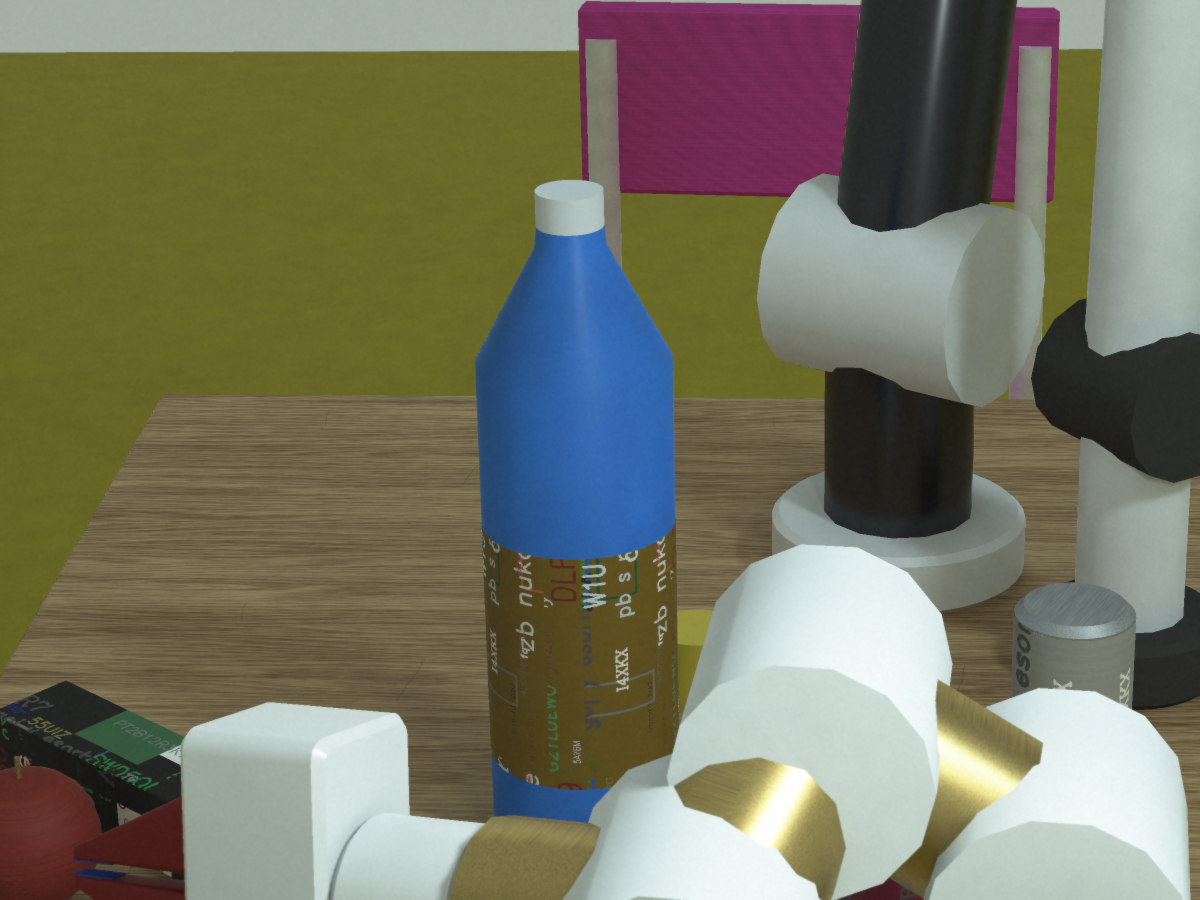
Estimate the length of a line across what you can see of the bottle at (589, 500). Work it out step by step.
Actual span ≈ 8.6 cm
Edge pixels: (481, 504), (674, 498)
Span in the image = √((674 − 481)² + (504 − 498)²) = 193 px
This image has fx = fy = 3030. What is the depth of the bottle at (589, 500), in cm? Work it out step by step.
Distance from the camera = focal length × actual span ÷ span in the image = 3030 × 8.6 ÷ 193 = 135.0 cm
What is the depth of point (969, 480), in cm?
165.1
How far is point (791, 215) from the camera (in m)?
1.614
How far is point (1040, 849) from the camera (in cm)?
94.5
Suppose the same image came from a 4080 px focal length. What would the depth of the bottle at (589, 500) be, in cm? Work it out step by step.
Distance from the camera = focal length × actual span ÷ span in the image = 4080 × 8.6 ÷ 193 = 181.8 cm
